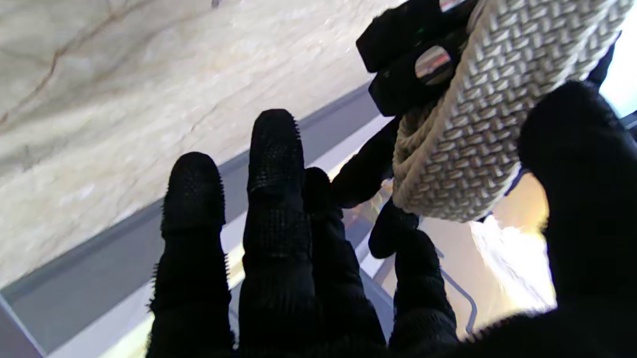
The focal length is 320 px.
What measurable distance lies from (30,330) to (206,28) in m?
0.335

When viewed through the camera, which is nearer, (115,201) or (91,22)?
(91,22)

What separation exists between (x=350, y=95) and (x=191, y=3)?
569 millimetres

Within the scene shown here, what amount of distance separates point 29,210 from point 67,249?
0.125m

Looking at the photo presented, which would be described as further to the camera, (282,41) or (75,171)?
(282,41)

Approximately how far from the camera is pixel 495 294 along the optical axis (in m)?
0.551

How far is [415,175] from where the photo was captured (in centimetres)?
11.7

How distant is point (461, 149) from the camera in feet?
0.354

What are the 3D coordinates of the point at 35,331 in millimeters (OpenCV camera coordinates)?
(-273, 147, 323)

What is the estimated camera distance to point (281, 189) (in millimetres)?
98

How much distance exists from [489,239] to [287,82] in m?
0.502

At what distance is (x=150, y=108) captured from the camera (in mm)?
263

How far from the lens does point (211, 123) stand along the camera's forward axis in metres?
0.365

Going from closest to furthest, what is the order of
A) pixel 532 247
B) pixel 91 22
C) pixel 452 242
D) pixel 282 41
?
pixel 91 22 < pixel 282 41 < pixel 452 242 < pixel 532 247

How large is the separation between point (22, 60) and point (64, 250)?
0.282 m

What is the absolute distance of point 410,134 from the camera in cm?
12.8

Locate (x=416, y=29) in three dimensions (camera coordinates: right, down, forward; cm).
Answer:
(3.8, -5.8, 12.0)

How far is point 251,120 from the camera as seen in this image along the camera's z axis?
1.466 ft

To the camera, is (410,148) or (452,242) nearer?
(410,148)

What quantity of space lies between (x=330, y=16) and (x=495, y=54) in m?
0.304

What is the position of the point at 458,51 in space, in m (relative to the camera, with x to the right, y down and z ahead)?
(0.048, -0.043, 0.105)

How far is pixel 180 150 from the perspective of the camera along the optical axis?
36.6cm

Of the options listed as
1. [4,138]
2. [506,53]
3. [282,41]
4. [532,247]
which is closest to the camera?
[506,53]
